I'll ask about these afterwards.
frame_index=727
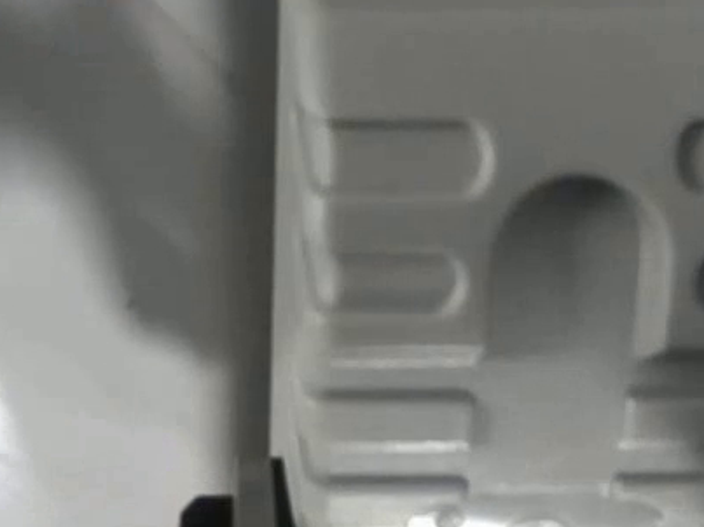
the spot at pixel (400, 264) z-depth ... 132 millimeters
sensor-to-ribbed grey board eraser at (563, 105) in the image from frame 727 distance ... 130 millimeters
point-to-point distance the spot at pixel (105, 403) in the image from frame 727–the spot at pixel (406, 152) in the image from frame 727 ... 77 millimeters
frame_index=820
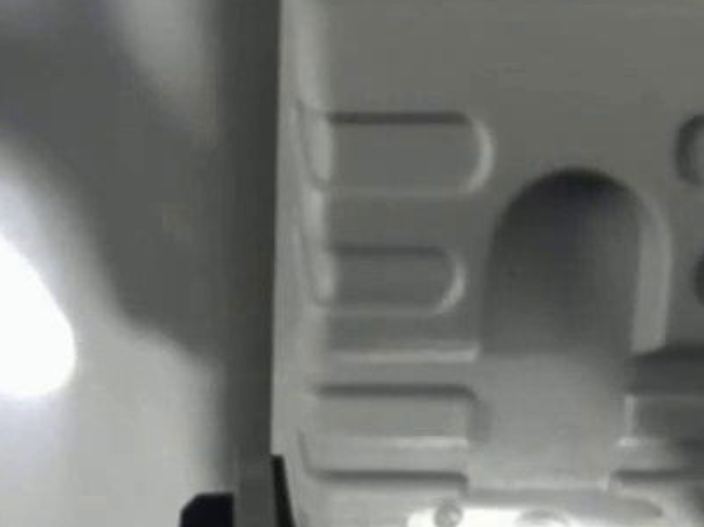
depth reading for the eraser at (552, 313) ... 137 millimeters
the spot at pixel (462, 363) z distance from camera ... 137 millimeters
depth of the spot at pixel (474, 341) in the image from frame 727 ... 136 millimeters
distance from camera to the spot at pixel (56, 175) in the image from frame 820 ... 168 millimeters
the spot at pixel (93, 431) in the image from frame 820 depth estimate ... 200 millimeters
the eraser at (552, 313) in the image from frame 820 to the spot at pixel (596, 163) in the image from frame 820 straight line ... 17 millimeters
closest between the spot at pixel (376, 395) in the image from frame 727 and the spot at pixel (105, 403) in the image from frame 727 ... the spot at pixel (376, 395) in the image from frame 727
